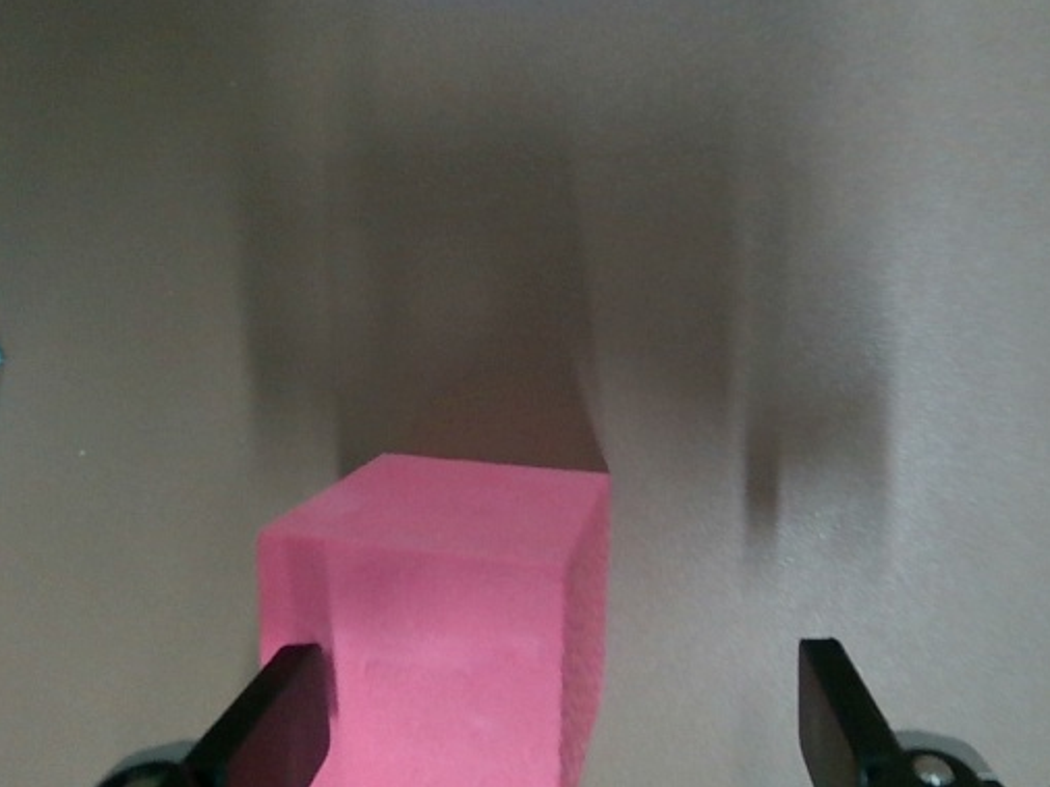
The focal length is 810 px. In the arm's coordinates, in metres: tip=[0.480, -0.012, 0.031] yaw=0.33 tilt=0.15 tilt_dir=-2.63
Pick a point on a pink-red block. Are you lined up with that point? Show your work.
Pink-red block: pixel (449, 638)
Where the gripper would land: (564, 653)
Error right in the picture ≈ -0.017 m
Error up in the picture ≈ 0.013 m
Picture right, in the arm's axes = (cos(yaw), sin(yaw)) = (cos(0.33), sin(0.33)) = (0.946, 0.324)
Picture up, in the arm's axes = (-sin(yaw), cos(yaw)) = (-0.324, 0.946)
Move = error right × picture right + error up × picture up = -0.017 × (0.946, 0.324) + 0.013 × (-0.324, 0.946) = (-0.020, 0.007) m
New position = tip + move = (0.480, -0.012) + (-0.020, 0.007) = (0.460, -0.005) m
Distance to move = √((-0.020)² + 0.007²) = 0.021 m
Lined up (within 0.02 m)? 0.021 ≥ 0.02, so no
